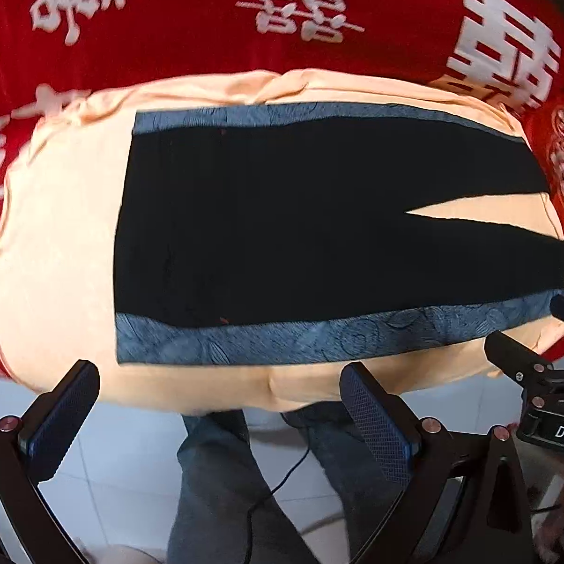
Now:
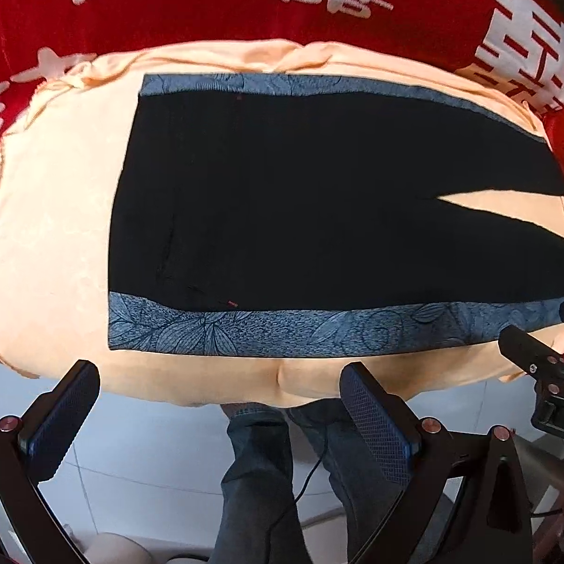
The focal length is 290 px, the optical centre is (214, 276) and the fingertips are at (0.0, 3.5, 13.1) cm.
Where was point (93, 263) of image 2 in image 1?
[100, 290]
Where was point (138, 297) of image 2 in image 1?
[141, 317]
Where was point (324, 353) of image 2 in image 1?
[307, 360]
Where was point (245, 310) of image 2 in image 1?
[234, 325]
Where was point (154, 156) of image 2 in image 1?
[149, 191]
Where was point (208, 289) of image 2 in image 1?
[202, 307]
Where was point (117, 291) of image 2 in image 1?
[122, 312]
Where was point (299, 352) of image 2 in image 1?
[284, 360]
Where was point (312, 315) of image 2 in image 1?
[293, 326]
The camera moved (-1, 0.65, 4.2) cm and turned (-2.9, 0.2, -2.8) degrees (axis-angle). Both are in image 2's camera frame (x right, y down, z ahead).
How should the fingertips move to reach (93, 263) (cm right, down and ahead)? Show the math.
In image 1: (100, 290)
Lens distortion: small
Without the rotation = (100, 290) rotated by (2.9, -0.2, 2.8) degrees = (99, 270)
Shift in y = 270 - 263 = 7 px, too small to triangulate
Depth ≈ 30.7 cm
Right of the camera ≈ -13.7 cm
Down from the camera ≈ -1.4 cm
Offset = (right, down, depth) - fingertips = (-13.7, -1.4, 30.7) - (0.0, 3.5, 13.1) = (-13.7, -4.9, 17.6) cm
Between the fingers? no
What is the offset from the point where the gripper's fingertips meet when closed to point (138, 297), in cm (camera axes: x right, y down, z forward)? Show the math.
In image 1: (141, 317)
Lens distortion: small
Without the rotation = (141, 317) rotated by (2.9, -0.2, 2.8) degrees = (139, 299)
Shift in y = 299 - 297 = 2 px, too small to triangulate
Depth ≈ 28.6 cm
Right of the camera ≈ -7.7 cm
Down from the camera ≈ 2.1 cm
Offset = (right, down, depth) - fingertips = (-7.7, 2.1, 28.6) - (0.0, 3.5, 13.1) = (-7.7, -1.4, 15.5) cm
Between the fingers? no
